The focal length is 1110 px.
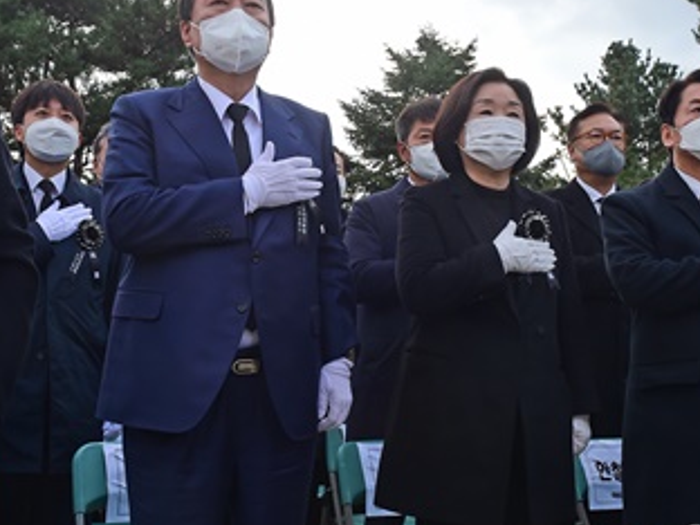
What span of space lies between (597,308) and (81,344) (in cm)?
252

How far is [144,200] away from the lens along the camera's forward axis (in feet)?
10.1

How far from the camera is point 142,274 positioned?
319 centimetres

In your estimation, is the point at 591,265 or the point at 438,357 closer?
the point at 438,357

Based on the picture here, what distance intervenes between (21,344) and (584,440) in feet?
6.84

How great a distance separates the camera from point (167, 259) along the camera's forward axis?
316 cm

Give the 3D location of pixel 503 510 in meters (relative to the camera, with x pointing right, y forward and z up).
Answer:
(0.48, 3.52, -0.78)

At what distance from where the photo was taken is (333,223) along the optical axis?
346 centimetres

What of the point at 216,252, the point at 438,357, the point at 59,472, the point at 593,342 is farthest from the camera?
the point at 593,342

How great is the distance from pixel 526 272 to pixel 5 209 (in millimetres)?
1750

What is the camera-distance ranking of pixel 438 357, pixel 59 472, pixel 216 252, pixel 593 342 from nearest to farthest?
pixel 216 252
pixel 438 357
pixel 59 472
pixel 593 342

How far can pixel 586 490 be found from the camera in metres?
4.73

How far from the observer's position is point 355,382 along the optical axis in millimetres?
5357

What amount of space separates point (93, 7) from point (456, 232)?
25.6 meters

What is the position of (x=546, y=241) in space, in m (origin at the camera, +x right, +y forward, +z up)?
(0.68, 3.86, 0.07)

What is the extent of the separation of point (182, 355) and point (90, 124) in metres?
23.5

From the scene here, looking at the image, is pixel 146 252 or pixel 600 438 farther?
pixel 600 438

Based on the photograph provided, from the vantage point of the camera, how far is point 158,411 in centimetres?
301

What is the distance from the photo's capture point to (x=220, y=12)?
338 centimetres

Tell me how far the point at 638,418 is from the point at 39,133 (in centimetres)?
305

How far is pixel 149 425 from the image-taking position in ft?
9.87

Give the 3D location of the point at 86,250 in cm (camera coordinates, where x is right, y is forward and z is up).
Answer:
(-121, 509, 6)

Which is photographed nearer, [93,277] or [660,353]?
[660,353]
